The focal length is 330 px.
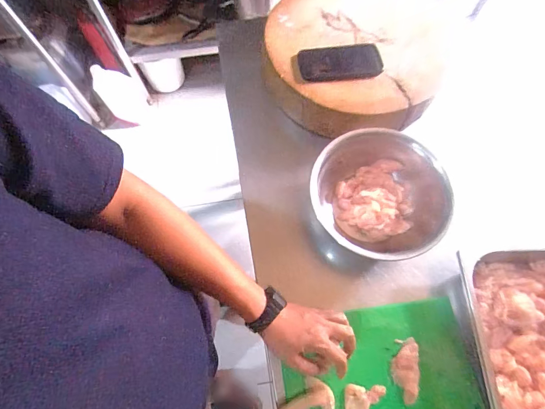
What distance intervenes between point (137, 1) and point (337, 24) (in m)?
1.002

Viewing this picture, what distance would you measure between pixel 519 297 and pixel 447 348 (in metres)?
0.148

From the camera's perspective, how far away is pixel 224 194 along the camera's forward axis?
1640 mm

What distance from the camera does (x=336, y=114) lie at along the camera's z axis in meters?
0.632

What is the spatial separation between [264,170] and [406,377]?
0.450m

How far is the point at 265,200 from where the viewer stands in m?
0.684

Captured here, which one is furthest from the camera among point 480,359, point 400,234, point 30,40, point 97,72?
point 97,72

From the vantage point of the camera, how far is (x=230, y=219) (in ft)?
5.124

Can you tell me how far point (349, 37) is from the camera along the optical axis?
0.668 metres

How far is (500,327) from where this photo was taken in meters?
0.539

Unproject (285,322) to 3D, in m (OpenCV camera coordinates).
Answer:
(0.019, 0.172, 0.478)

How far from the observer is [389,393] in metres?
0.518

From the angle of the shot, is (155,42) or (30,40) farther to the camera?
(155,42)

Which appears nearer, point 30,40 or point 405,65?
point 30,40

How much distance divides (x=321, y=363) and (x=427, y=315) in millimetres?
200

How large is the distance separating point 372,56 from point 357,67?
4.0 centimetres

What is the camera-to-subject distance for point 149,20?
1432 millimetres

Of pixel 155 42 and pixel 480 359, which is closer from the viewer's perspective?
pixel 480 359

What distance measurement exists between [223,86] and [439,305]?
1.422 m

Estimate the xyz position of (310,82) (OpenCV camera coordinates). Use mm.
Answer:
(74, -238, 640)

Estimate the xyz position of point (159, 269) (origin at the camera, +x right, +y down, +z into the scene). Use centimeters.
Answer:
(-14.3, 8.2, 41.4)

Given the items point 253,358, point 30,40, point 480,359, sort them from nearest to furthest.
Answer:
point 30,40 → point 480,359 → point 253,358

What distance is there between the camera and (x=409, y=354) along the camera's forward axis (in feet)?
1.711
